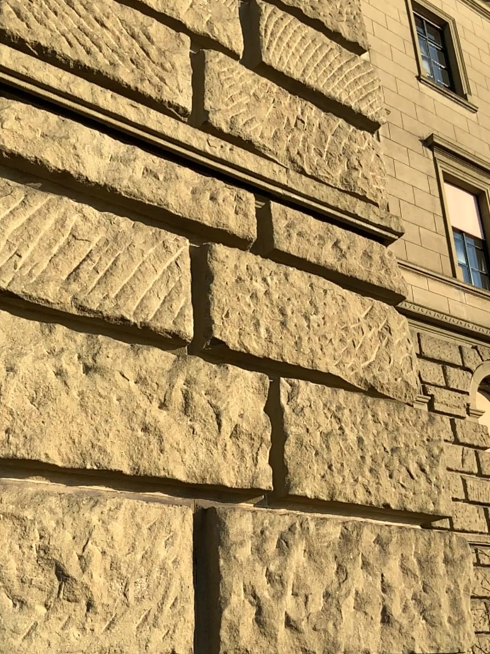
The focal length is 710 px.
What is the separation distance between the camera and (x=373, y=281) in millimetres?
3209

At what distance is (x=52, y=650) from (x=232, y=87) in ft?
7.79

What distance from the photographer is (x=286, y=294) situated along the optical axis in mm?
2817

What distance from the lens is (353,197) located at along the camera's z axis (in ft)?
11.2

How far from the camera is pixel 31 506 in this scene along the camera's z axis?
1.88 metres

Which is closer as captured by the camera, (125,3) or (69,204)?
(69,204)

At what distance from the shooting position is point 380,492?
2611mm

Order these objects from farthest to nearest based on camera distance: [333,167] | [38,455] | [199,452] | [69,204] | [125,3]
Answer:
[333,167] → [125,3] → [69,204] → [199,452] → [38,455]

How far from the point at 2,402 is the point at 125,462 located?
401mm

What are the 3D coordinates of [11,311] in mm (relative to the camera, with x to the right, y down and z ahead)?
(-715, -46, 2200)

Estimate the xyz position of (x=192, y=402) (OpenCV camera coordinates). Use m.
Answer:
(-0.17, 0.25, 2.34)

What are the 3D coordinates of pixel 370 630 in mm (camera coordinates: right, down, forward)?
(418, 1010, 2333)

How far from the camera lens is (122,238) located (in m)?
2.50

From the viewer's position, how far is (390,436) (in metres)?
2.78

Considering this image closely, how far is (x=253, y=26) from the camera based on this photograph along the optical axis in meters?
3.44

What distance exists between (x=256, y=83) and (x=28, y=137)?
129 centimetres

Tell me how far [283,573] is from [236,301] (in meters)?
0.98

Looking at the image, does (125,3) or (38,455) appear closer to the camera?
(38,455)

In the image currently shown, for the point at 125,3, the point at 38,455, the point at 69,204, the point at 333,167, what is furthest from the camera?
the point at 333,167

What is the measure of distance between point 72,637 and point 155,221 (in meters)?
1.44

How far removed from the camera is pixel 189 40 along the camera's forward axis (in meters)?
3.11

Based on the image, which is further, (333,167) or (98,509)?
(333,167)

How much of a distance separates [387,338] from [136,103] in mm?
1411
